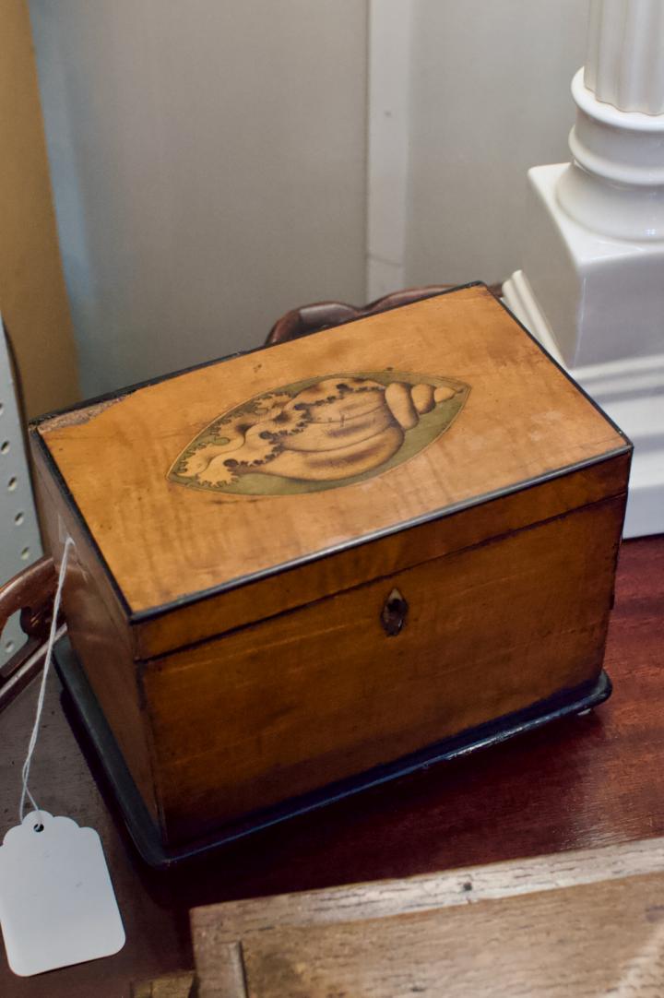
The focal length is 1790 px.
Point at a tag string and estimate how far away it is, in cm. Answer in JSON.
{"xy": [43, 684], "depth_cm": 59.8}
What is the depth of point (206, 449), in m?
0.61
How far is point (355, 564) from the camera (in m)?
0.57
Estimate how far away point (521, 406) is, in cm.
61.9
